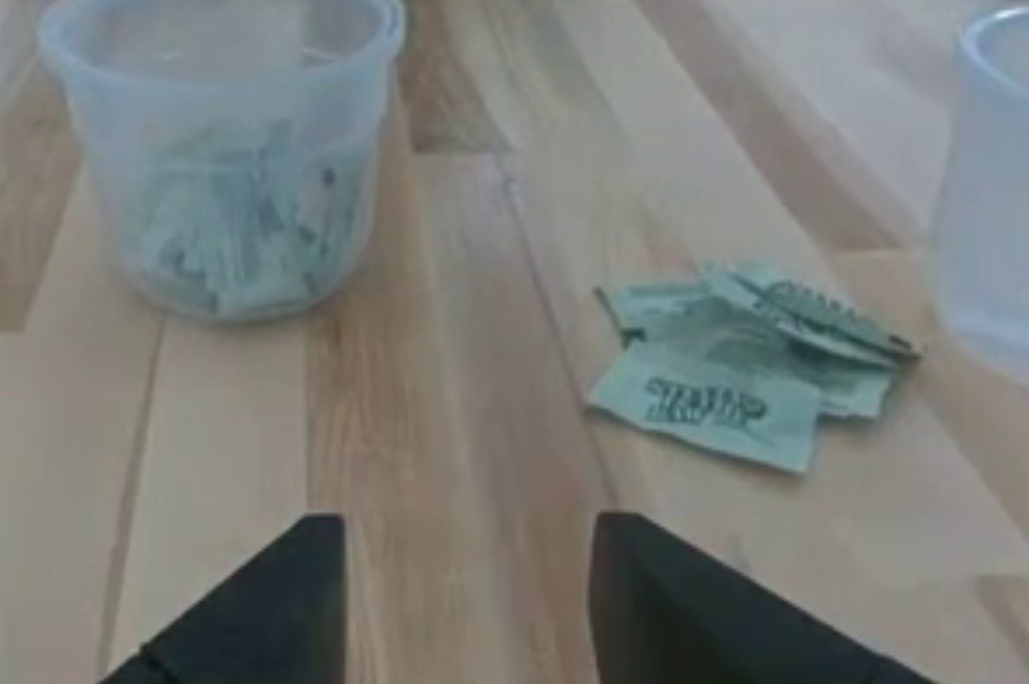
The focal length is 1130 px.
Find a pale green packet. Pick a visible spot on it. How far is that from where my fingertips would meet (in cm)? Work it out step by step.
Where the fingertips would meet: pixel (474, 552), depth ~ 10.9 cm
Pale green packet: pixel (734, 410), depth ~ 31.4 cm
Ahead = object depth - fingertip depth = 31.4 - 10.9 = 20.5 cm
Right of the fingertips ~ 9.2 cm
Down from the fingertips ~ -0.4 cm
Distance = sqrt(ahead**2 + right**2 + down**2) = sqrt(20.5**2 + 9.2**2 + (-0.4)**2) = 22.5 cm
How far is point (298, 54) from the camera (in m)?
0.37
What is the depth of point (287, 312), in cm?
35.6
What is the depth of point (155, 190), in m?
0.32
